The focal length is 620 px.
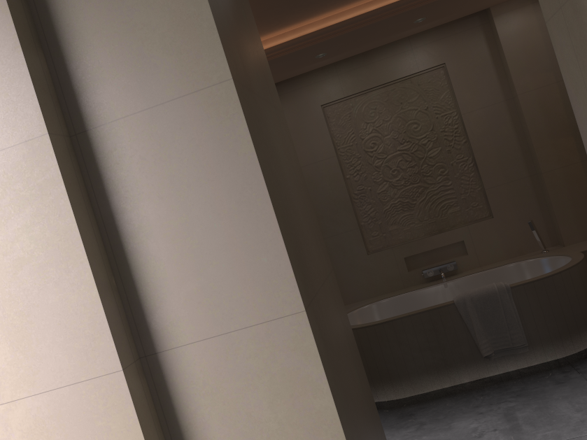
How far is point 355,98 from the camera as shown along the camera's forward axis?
5.22m

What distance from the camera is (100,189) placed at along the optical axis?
1.68m

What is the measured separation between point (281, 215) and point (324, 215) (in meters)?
3.60

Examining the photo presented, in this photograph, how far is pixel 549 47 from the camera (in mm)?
4794

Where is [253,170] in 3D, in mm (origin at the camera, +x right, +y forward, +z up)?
(-104, 1615, 130)

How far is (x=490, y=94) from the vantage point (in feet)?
16.5

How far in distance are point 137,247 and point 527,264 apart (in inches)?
154

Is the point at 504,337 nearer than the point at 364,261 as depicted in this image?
Yes

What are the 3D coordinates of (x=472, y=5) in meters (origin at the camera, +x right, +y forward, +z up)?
(1.34, 4.63, 1.60)

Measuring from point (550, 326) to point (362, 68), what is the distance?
8.24 ft

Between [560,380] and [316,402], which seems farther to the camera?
[560,380]

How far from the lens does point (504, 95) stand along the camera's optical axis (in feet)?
16.4

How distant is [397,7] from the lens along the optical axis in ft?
13.7

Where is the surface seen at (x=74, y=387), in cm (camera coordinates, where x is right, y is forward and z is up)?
(-57, 161, -43)

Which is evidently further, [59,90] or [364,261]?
[364,261]

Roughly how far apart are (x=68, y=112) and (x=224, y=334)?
0.74m

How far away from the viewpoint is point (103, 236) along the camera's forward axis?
1.69m

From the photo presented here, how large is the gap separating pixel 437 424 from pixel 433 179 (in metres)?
2.21

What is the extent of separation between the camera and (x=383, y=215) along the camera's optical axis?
17.2 feet

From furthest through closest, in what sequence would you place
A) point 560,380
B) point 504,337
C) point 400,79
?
point 400,79
point 504,337
point 560,380

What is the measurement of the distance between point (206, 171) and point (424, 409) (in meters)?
2.81

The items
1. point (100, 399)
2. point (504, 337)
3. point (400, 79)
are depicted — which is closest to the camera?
point (100, 399)

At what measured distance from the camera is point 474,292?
13.4 ft
